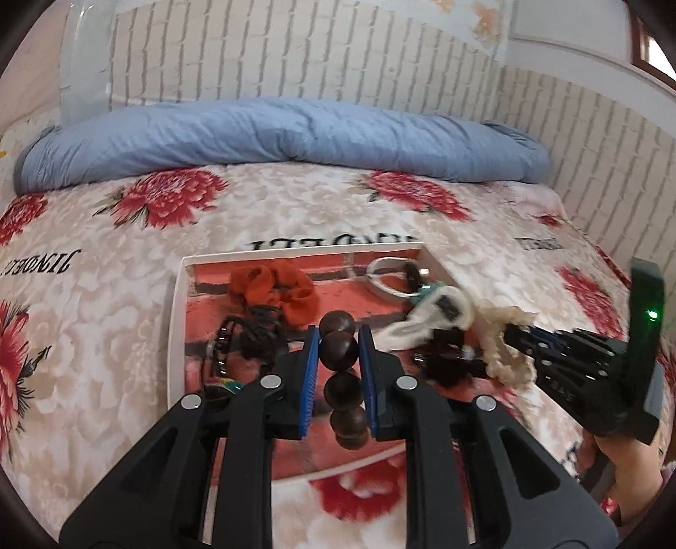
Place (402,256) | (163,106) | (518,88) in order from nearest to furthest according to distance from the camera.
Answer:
(402,256), (163,106), (518,88)

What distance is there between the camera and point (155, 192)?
16.60 inches

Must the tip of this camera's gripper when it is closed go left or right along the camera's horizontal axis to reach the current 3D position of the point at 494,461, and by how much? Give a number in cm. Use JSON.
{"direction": "right", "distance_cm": 3.6}

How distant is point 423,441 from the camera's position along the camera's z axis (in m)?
0.050

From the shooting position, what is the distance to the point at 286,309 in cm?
24.3

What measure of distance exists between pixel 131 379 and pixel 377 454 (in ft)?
0.741

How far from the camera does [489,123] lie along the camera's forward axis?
0.942 meters

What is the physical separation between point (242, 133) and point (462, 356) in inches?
24.61

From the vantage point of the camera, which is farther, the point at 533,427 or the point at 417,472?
the point at 533,427

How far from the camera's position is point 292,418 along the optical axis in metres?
0.065

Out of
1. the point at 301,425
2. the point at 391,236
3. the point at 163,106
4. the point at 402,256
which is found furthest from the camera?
the point at 163,106

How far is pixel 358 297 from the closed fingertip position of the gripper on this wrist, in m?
0.181

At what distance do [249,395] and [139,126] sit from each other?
0.740 m

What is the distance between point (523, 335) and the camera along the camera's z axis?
17.8 centimetres

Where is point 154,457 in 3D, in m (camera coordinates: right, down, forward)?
(-0.047, 0.048, 0.040)

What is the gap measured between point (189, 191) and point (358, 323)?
1.374 feet

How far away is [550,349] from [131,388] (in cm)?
35.7

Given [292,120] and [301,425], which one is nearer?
[301,425]

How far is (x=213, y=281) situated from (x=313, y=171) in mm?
421

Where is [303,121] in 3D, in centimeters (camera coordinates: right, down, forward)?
(-8.9, -38.2, 59.9)

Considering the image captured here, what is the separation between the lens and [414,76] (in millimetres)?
894

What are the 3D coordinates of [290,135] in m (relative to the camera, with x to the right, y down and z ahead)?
(-0.116, -0.328, 0.575)

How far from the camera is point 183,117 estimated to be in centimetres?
50.0

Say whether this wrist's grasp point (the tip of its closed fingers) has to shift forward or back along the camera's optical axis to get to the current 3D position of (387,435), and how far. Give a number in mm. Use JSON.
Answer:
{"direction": "back", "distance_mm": 68}

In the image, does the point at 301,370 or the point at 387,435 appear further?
the point at 301,370

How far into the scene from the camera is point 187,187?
45.2 cm

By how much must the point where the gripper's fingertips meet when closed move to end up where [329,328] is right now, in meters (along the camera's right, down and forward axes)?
(-0.004, -0.006, -0.005)
